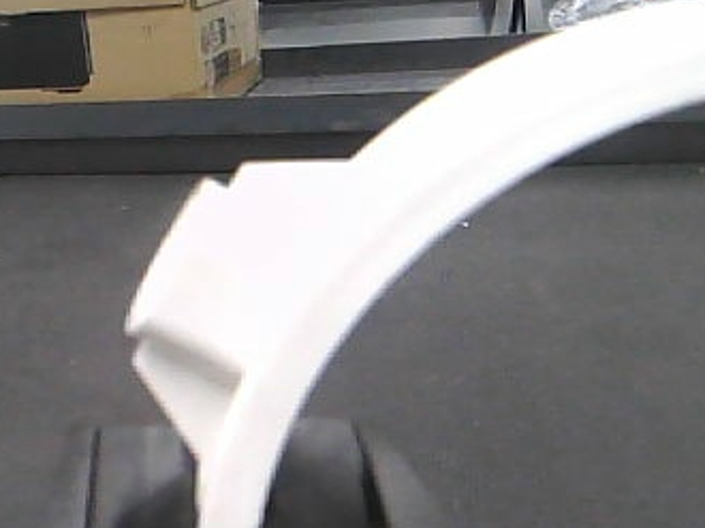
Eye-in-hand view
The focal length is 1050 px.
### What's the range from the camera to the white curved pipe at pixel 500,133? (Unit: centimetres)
approximately 9.3 cm

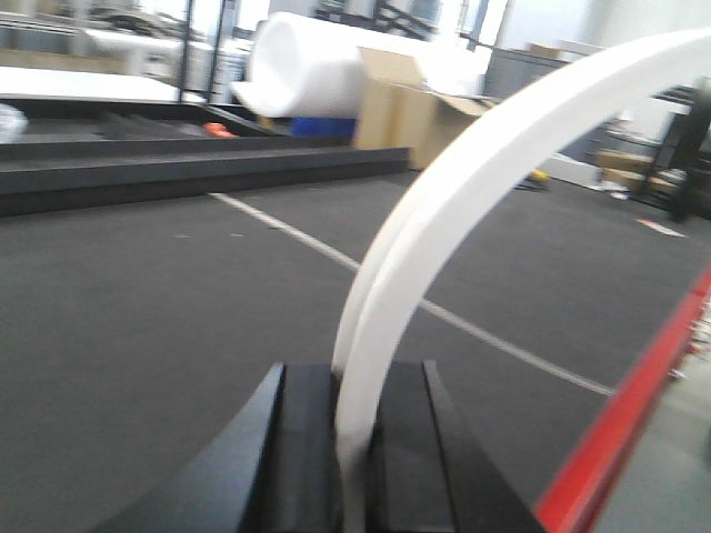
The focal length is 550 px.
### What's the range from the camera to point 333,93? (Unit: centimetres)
approximately 198.4 cm

